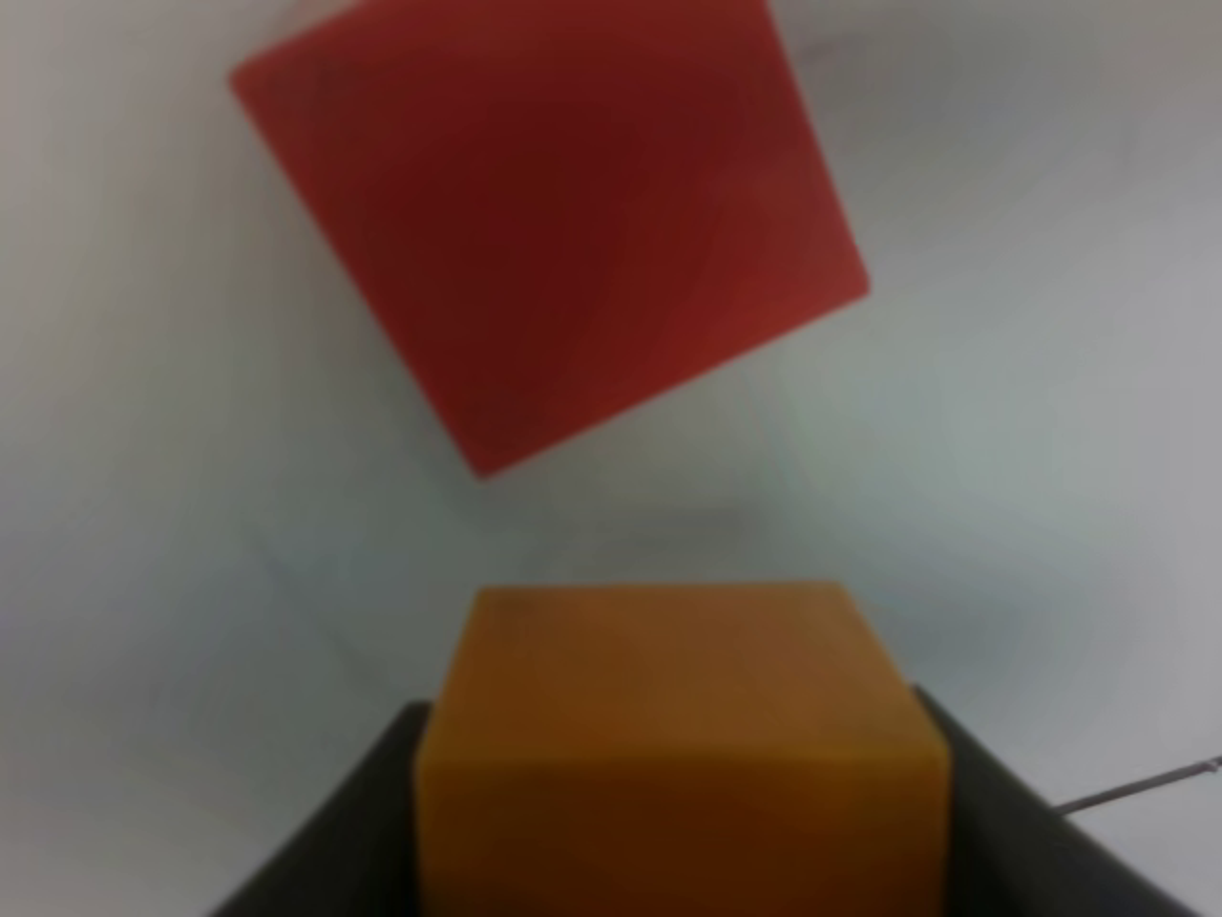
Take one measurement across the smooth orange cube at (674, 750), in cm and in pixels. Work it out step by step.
Real size ≈ 4.3 cm
Opposite edges: (421, 750), (946, 750)
Size in the image = 946 - 421 = 525 px
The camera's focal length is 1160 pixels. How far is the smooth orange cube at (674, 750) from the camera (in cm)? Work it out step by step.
Depth = focal length · real size / size in the image = 1160 · 4.3 / 525 = 9.5 cm
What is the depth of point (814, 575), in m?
0.163
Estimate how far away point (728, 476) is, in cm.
15.4
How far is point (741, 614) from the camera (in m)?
0.129
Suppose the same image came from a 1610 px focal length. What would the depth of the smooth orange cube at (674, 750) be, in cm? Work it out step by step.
Depth = focal length · real size / size in the image = 1610 · 4.3 / 525 = 13.2 cm
